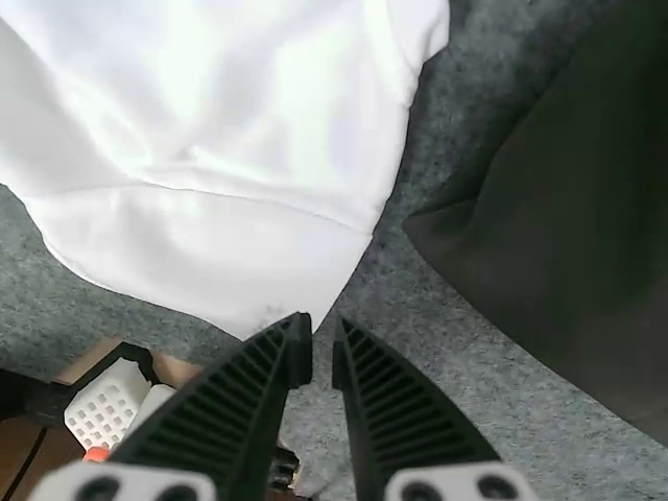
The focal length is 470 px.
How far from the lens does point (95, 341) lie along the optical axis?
0.248 m

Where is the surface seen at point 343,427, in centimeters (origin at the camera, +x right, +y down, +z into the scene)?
(0.0, 9.8, 26.2)

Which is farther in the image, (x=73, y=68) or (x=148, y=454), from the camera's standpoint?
(x=73, y=68)

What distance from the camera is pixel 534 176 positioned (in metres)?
0.141

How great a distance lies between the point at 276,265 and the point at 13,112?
0.391 feet

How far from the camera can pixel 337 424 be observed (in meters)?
0.262

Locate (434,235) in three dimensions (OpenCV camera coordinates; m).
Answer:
(0.030, -0.005, 0.157)

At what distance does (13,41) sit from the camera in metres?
0.169

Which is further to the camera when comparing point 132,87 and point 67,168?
point 67,168

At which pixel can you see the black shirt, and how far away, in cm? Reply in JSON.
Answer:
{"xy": [564, 209], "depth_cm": 14.1}

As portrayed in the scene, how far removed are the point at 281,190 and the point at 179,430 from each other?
11.8 centimetres

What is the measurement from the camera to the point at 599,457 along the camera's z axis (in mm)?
255

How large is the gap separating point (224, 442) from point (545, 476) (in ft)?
0.803

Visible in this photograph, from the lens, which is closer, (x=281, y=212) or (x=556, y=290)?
(x=556, y=290)

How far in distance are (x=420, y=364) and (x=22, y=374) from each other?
22.6 centimetres

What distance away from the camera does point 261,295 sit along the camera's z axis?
0.215m

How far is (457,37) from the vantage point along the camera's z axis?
0.502 ft

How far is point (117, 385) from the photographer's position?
0.240 m
